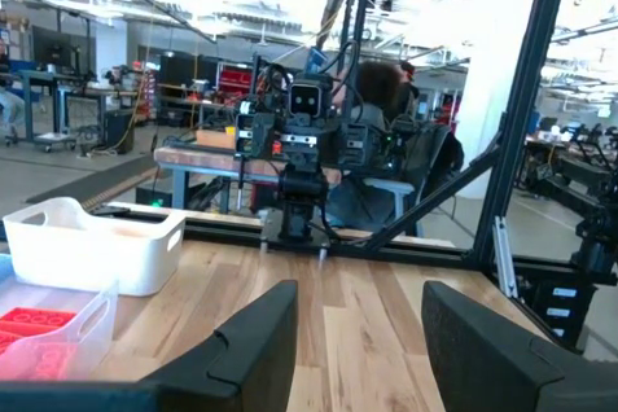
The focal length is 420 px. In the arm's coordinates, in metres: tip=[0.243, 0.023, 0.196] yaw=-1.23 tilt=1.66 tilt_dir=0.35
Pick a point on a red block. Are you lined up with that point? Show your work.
Red block: pixel (29, 321)
Where the gripper would land, going straight down: below the picture
Error right in the picture ~ -0.278 m
Error up in the picture ~ 0.258 m
Picture right, in the arm's axes = (cos(yaw), sin(yaw)) = (cos(-1.23), sin(-1.23)) = (0.334, -0.942)
Picture up, in the arm's axes = (-sin(yaw), cos(yaw)) = (0.942, 0.334)
Move = error right * picture right + error up * picture up = -0.278 * (0.334, -0.942) + 0.258 * (0.942, 0.334) = (0.150, 0.348) m
Target = tip + move = (0.243, 0.023) + (0.150, 0.348) = (0.393, 0.371) m
Distance to move = sqrt(0.150**2 + 0.348**2) = 0.379 m
Lined up (within 0.02 m)? 0.379 >= 0.02, so no
